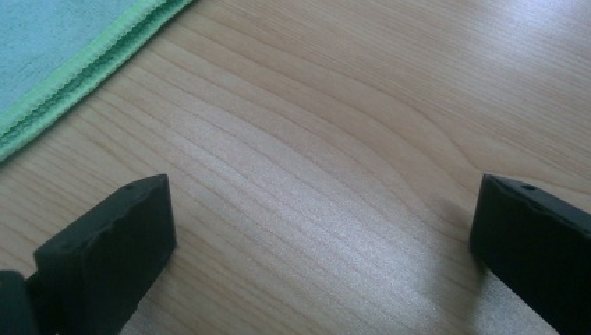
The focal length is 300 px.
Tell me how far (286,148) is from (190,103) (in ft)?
0.14

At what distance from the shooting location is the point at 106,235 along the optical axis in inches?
2.27

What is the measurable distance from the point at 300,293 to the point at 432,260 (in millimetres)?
42

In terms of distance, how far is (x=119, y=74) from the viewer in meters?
0.13

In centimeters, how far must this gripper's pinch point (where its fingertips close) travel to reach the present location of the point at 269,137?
2.5

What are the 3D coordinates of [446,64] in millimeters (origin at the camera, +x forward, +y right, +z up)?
(129, 65, 44)

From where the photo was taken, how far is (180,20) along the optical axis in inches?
5.57

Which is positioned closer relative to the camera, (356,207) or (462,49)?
(356,207)

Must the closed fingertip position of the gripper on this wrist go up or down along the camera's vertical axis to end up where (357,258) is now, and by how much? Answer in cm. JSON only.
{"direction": "down", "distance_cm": 2.2}

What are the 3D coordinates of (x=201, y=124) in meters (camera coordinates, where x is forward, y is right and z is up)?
(0.115, -0.036, 0.016)

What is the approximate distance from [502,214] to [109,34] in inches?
6.07

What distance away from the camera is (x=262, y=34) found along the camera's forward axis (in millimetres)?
137

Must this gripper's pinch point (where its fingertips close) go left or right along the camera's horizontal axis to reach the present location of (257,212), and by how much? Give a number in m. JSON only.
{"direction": "left", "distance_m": 0.021}

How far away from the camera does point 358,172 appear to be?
0.11m

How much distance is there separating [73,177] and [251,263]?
0.07 meters

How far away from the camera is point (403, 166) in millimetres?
108

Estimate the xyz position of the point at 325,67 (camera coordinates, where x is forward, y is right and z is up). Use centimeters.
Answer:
(12.8, 1.3, 4.2)

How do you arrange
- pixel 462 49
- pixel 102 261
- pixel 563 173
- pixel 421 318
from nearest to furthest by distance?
1. pixel 102 261
2. pixel 421 318
3. pixel 563 173
4. pixel 462 49

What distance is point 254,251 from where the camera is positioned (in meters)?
0.10

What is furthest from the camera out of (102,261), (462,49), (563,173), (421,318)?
(462,49)

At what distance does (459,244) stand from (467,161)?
0.103 ft

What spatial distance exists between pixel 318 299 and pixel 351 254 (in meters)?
0.02

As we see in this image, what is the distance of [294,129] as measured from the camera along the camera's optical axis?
114 mm

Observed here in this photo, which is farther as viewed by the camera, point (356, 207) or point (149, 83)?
point (149, 83)

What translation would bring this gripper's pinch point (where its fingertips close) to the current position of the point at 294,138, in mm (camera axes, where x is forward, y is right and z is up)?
(0, -9, 17)

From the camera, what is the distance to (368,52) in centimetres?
13.2

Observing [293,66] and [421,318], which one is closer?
[421,318]
